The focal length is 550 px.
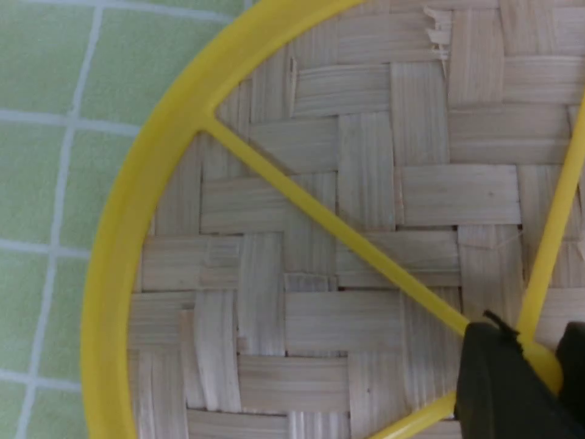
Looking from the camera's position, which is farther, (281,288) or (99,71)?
(99,71)

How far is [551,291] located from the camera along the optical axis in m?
0.13

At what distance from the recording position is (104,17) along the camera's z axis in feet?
0.61

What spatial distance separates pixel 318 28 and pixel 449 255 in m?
0.07

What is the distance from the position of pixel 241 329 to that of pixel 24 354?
0.267 ft

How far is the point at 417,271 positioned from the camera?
0.13m

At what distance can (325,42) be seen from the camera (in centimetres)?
14.9

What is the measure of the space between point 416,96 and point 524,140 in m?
0.03

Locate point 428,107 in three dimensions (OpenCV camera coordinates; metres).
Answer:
(0.035, -0.029, 0.142)

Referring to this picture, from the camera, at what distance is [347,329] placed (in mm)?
134

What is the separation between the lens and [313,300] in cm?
13.7

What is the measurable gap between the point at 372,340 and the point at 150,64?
0.11 metres

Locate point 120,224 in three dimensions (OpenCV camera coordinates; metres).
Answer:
(-0.045, 0.001, 0.148)

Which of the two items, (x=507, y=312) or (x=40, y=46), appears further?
(x=40, y=46)

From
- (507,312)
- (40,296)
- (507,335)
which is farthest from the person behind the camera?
(40,296)

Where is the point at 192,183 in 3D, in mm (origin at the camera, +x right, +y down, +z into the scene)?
(-27, -10, 149)

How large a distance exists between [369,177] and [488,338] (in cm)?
5.3

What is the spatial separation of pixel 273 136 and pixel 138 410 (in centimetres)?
7.9

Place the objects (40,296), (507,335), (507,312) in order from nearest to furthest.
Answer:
(507,335), (507,312), (40,296)

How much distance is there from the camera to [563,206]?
130 millimetres

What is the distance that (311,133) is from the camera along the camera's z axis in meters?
0.15

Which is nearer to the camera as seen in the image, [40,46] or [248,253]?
[248,253]

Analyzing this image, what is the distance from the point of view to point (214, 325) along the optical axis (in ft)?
0.46
